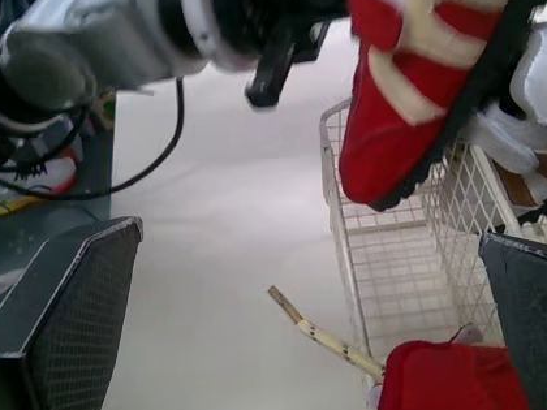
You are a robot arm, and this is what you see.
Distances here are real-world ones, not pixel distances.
- point-to-point distance the spot at pixel column 304, row 52–the spot at pixel column 249, row 194: 0.17 m
- the spot at pixel column 304, row 52 distance from lens: 0.24 m
- camera range to the spot at pixel column 209, row 7: 0.23 m
